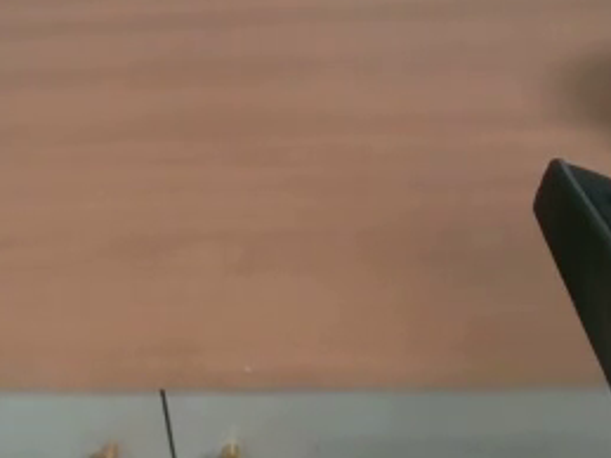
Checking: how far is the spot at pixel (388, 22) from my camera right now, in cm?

81.3 centimeters.

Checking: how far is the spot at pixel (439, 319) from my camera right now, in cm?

47.0 centimeters.

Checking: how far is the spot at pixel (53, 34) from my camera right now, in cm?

78.1 centimeters.

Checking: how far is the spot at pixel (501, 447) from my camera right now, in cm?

50.3 centimeters.

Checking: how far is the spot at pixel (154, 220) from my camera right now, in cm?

53.4 centimeters.

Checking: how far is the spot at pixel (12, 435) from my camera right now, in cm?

45.9 centimeters.

